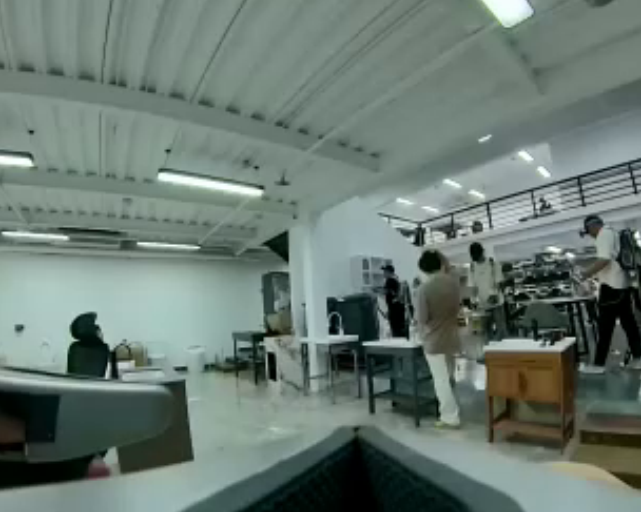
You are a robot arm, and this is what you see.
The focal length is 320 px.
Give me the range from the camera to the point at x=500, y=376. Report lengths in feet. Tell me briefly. 6.6 feet.
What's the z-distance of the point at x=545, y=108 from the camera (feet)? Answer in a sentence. Its depth is about 7.1 feet.
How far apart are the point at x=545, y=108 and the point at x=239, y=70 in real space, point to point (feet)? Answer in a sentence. That's roughly 8.1 feet.
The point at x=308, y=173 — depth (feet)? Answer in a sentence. It's roughly 12.9 feet from the lens.
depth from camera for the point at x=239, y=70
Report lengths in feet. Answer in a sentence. It's roughly 7.0 feet from the lens.
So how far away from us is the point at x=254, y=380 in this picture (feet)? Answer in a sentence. The point at x=254, y=380 sits about 16.9 feet away.
